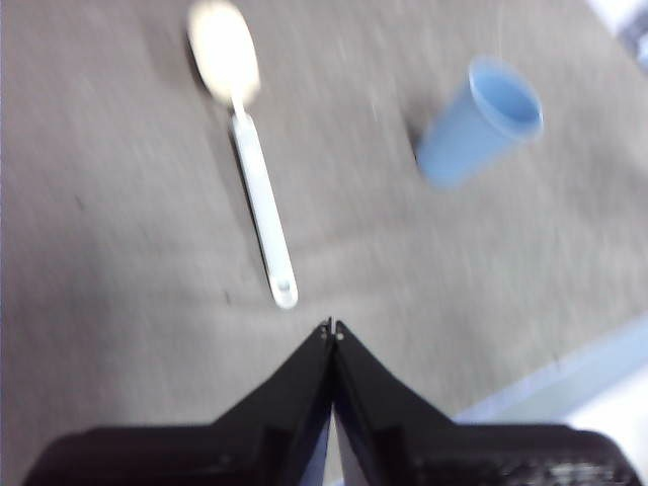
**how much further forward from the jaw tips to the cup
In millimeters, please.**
293

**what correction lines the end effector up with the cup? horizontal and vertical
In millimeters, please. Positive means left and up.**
-124, 31

